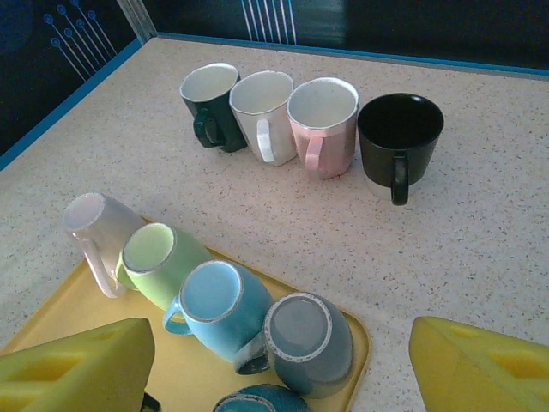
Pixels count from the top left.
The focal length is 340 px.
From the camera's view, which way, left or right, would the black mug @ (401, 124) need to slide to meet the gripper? Left
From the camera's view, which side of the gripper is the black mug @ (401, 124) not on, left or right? Left
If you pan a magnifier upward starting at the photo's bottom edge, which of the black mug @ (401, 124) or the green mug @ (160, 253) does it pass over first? The green mug
